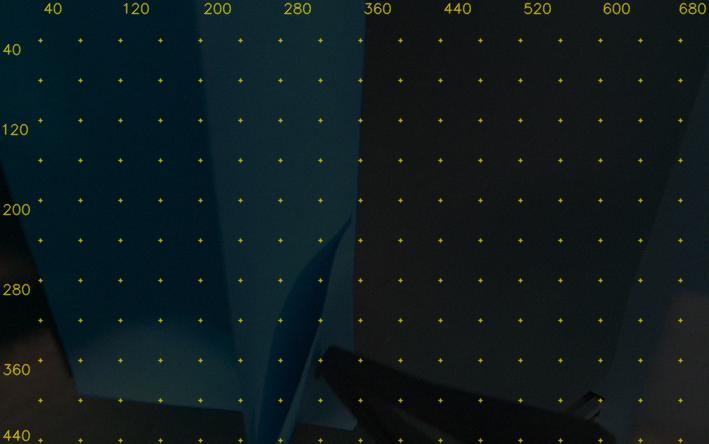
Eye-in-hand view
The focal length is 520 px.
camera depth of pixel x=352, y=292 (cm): 18.7
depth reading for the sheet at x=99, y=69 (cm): 7.7
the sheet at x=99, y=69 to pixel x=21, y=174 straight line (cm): 2.4
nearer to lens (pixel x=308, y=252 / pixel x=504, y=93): pixel x=308, y=252
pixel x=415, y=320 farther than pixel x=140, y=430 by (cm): 10.7
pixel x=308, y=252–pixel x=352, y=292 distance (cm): 5.2
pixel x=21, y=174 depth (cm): 8.2
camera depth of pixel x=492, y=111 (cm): 23.1
